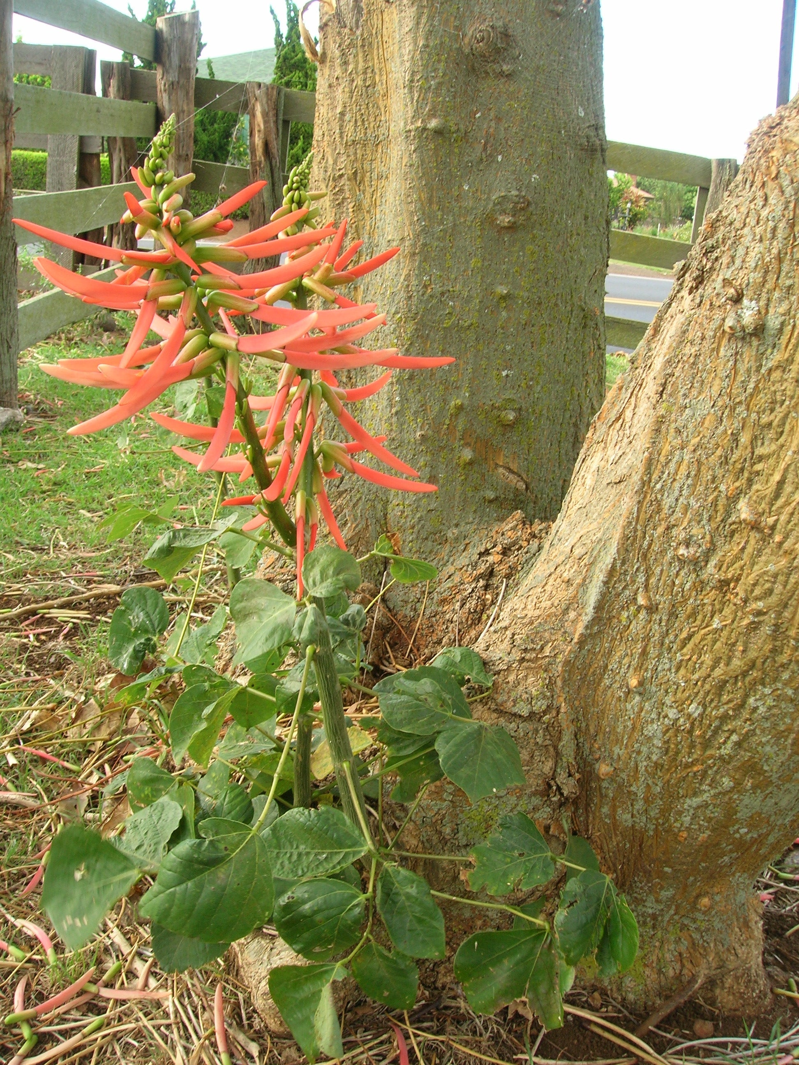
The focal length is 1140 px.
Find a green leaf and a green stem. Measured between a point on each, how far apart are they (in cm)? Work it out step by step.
Green leaf: at (213, 887), depth ≈ 93.1 cm
Green stem: at (337, 727), depth ≈ 97.4 cm
Difference in the image plane ≈ 15.9 cm
Depth difference = 97.4 − 93.1 = 4.3 cm
Distance = √(difference in the image plane² + depth difference²) = √(15.9² + 4.3²) = 16.5 cm
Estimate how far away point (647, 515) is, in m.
1.008
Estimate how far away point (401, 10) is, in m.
1.155
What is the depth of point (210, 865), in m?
0.936
